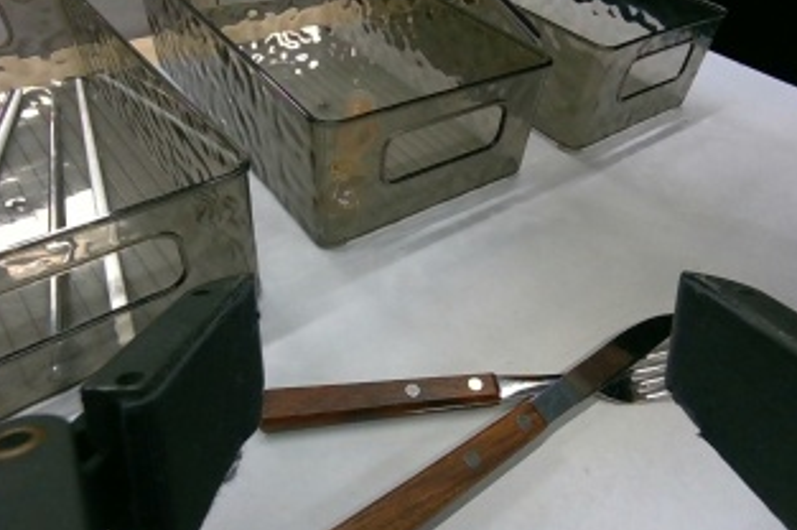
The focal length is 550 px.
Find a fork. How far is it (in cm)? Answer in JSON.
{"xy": [304, 406], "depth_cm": 21.6}
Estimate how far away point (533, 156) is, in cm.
38.0
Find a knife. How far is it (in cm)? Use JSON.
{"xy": [390, 521], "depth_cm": 18.9}
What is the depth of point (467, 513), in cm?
20.3
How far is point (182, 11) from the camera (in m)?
0.329
